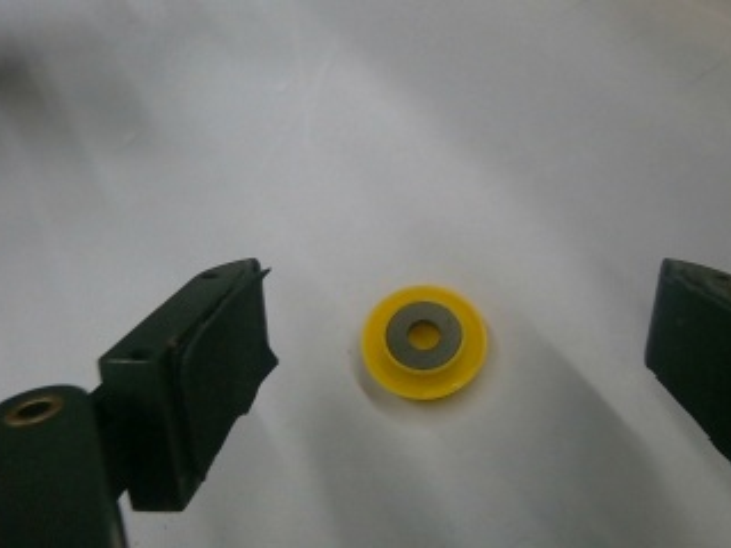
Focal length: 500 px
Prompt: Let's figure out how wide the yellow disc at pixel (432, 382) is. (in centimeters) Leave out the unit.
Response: 2.9

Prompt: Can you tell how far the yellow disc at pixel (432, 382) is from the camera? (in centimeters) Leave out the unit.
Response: 11.1

